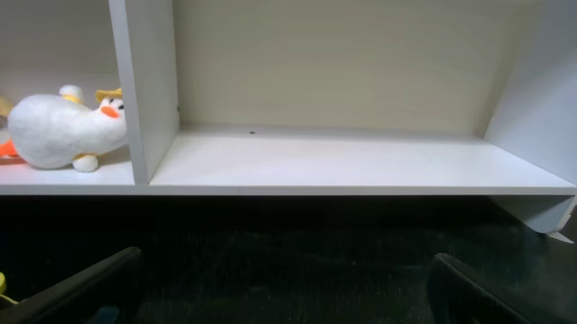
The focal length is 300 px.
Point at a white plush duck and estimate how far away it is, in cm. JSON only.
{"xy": [63, 133], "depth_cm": 29.1}
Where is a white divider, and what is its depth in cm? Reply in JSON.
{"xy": [142, 26], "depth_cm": 27.5}
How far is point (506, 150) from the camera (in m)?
0.48
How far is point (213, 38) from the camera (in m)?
0.42
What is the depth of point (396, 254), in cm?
36.9
